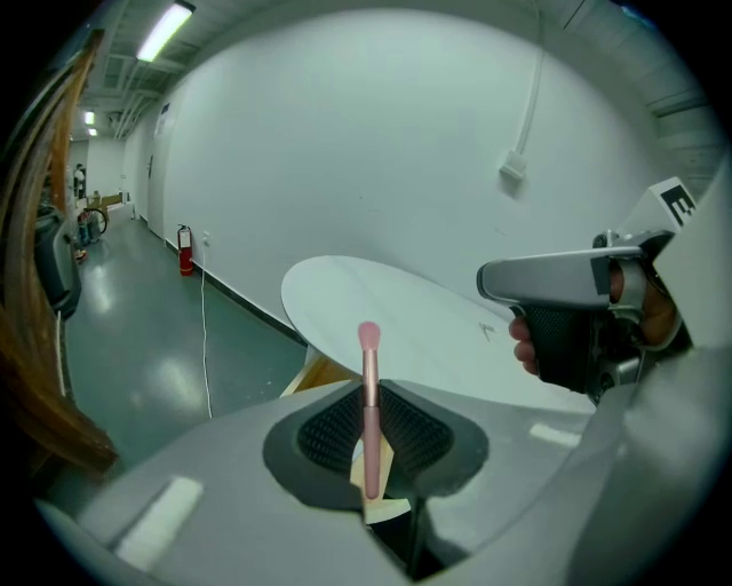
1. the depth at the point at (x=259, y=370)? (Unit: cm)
84.5cm
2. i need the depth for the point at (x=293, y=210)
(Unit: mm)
776mm
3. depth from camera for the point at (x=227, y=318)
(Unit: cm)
102.3cm
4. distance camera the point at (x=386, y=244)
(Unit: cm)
72.4cm
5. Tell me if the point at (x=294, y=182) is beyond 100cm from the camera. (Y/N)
N
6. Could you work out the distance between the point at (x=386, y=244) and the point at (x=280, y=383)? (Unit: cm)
91.0cm
